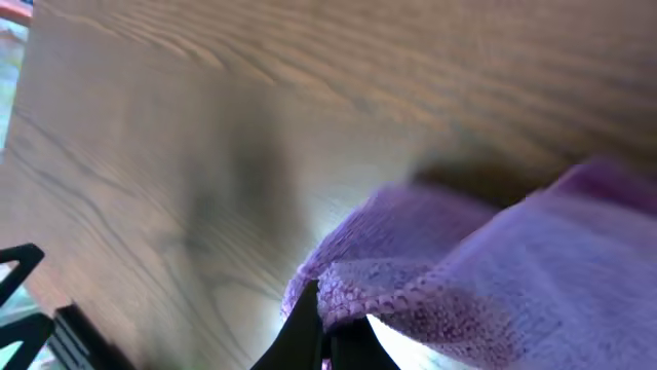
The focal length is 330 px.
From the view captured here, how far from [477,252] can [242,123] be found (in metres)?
0.24

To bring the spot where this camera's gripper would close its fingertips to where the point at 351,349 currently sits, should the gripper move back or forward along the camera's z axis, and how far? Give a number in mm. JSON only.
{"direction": "back", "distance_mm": 37}

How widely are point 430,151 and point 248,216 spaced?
179mm

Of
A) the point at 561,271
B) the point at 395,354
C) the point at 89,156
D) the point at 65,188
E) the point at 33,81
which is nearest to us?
the point at 561,271

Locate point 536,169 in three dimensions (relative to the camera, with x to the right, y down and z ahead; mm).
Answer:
(134, -9, 210)

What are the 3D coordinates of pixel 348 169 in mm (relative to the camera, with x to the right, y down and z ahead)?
(19, -12, 273)

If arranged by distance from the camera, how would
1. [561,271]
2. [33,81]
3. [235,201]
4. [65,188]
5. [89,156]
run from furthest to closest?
[33,81]
[65,188]
[89,156]
[235,201]
[561,271]

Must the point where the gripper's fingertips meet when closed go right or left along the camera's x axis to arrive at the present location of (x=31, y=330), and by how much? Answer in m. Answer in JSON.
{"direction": "left", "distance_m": 0.170}

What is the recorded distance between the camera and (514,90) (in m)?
0.22

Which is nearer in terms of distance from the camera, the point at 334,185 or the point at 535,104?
the point at 535,104

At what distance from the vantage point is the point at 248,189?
324 mm

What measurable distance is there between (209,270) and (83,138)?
12.20 inches

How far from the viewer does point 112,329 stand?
42.8cm

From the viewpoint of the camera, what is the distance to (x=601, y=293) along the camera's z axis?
183mm

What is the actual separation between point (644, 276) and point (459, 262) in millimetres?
92

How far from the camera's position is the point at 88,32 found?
1.591ft

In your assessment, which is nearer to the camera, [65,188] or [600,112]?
[600,112]

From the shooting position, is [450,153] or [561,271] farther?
[450,153]

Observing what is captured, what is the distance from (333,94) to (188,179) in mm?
192

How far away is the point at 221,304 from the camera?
1.101ft

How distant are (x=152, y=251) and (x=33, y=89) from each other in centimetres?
42.3

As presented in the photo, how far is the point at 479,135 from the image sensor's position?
226 millimetres

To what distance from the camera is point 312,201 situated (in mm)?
288

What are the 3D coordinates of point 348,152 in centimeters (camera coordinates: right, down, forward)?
(1.9, -2.5, 27.4)

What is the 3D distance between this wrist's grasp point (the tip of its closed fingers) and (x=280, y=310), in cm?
22.3

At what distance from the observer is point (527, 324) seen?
19.4 cm

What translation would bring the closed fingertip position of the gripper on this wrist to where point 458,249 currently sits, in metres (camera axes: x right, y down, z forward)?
(0.088, 0.008, 0.124)
